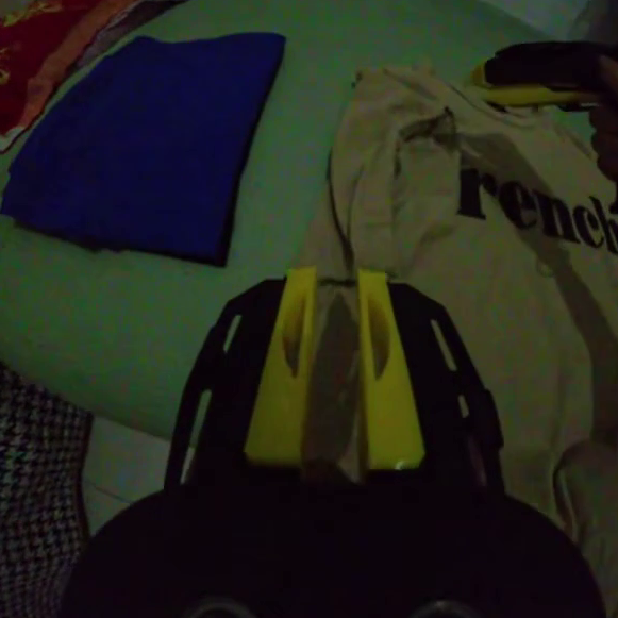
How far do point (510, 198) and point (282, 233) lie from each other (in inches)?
11.65

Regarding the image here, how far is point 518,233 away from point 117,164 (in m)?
0.467

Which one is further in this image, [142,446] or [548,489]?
[142,446]

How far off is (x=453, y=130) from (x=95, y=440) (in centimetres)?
106.2

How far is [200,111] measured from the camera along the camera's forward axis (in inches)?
11.00

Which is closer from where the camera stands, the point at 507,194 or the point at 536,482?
the point at 536,482

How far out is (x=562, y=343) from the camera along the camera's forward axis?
10.47 inches

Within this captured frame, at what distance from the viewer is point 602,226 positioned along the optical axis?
318mm

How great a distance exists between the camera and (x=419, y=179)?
31.0 centimetres

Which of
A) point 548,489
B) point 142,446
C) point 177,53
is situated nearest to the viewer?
point 548,489

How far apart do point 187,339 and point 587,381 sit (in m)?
0.436

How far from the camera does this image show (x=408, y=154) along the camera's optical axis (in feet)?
1.033

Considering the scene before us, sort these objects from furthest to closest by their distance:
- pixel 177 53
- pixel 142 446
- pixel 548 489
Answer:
1. pixel 142 446
2. pixel 177 53
3. pixel 548 489

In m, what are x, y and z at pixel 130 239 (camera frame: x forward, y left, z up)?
(0.252, 0.170, 0.062)

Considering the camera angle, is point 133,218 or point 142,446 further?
point 142,446

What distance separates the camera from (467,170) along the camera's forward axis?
1.048 feet

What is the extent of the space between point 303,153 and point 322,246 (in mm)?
113

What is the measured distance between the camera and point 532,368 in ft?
0.847

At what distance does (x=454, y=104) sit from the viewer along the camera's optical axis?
352 millimetres

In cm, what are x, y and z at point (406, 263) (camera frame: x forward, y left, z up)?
(28.1, -9.6, 4.5)

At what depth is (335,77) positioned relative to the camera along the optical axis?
0.339 m

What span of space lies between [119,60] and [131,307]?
0.394m

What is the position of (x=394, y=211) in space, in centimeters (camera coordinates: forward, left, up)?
(29.4, -8.8, 10.2)
